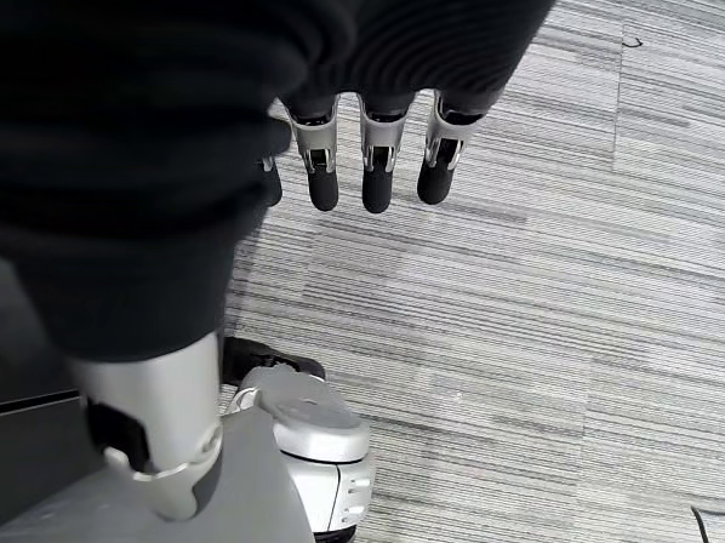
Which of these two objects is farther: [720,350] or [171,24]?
[720,350]

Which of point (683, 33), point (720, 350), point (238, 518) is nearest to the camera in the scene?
point (238, 518)

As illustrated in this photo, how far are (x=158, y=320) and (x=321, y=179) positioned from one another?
142 millimetres

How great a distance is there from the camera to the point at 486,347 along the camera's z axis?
57.2 centimetres

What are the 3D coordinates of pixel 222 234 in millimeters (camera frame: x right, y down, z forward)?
(-23, -6, 62)

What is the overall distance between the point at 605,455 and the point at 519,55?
0.643 metres

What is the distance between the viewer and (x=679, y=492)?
551 mm

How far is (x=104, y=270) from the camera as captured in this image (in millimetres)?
50

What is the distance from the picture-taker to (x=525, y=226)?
615mm

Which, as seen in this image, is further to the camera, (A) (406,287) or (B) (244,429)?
(A) (406,287)

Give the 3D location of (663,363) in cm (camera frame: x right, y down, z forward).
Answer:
(45.7, 14.0, 58.7)

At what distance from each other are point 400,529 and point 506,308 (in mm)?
351

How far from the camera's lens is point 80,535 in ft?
0.310

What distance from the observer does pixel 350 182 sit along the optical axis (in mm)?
607

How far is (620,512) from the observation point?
539 mm

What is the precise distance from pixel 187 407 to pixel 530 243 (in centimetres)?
61.7

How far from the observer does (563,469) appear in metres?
0.545

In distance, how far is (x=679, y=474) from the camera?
55.6cm

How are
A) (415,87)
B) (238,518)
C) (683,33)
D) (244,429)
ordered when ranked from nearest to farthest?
(415,87), (238,518), (244,429), (683,33)

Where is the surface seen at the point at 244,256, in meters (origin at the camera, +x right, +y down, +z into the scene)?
(-0.178, -0.022, 0.570)

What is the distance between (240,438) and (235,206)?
0.575 feet

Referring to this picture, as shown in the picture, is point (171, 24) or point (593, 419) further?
point (593, 419)
